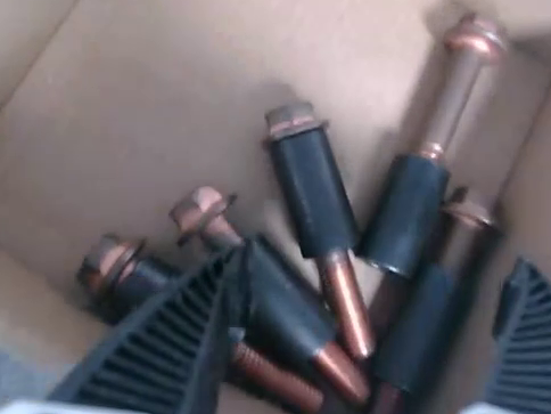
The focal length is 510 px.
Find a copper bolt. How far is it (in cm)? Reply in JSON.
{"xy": [342, 289], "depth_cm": 14.8}
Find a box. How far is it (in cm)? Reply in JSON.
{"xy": [112, 43], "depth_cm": 16.3}
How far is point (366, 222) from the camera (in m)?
0.163
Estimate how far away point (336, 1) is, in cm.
17.6
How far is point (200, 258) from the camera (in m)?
0.153
